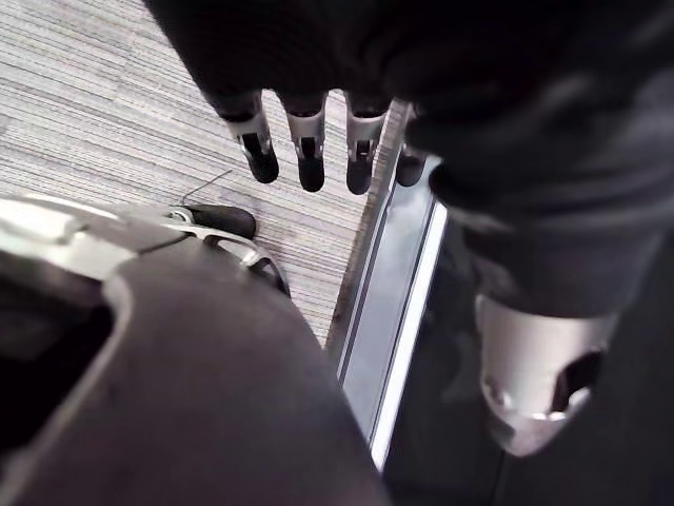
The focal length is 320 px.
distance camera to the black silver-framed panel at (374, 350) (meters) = 0.473
